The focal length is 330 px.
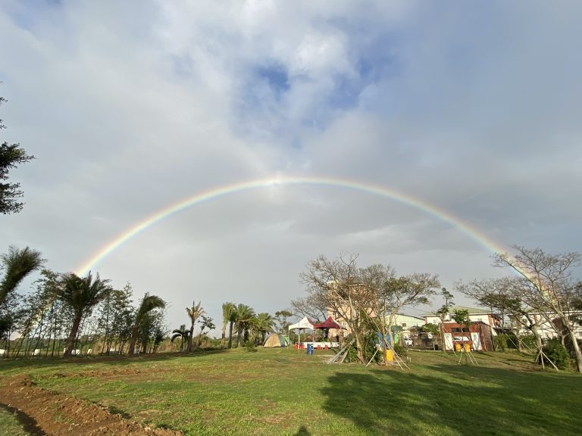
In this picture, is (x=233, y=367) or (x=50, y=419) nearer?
(x=50, y=419)

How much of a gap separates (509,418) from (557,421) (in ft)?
3.53

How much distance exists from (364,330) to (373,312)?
3139 mm

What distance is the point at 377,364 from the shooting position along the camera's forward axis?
22953mm

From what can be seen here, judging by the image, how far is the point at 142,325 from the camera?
3759cm

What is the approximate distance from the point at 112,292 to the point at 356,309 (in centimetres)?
2677

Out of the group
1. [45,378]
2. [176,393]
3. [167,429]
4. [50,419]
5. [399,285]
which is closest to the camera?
[167,429]

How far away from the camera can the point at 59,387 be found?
11.6m

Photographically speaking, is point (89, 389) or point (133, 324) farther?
point (133, 324)

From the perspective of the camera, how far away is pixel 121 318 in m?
37.0

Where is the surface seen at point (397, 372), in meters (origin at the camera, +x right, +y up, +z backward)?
(5.95, -8.62, -18.44)

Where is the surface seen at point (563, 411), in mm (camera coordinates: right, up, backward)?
(7469, -5308, -9047)

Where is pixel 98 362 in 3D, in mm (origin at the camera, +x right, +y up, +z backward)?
(-12652, -9558, -21734)

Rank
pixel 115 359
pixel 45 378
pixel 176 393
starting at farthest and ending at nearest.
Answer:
1. pixel 115 359
2. pixel 45 378
3. pixel 176 393

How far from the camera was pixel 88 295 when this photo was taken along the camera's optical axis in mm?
29328

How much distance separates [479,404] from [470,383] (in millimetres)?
5431

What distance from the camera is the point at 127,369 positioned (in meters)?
17.3

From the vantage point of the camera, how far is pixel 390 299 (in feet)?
122

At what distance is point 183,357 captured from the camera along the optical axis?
28.7 metres

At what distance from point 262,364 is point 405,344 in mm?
30659

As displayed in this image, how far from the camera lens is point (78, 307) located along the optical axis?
1150 inches

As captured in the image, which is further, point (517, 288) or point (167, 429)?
point (517, 288)

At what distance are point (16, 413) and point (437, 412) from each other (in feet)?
35.3
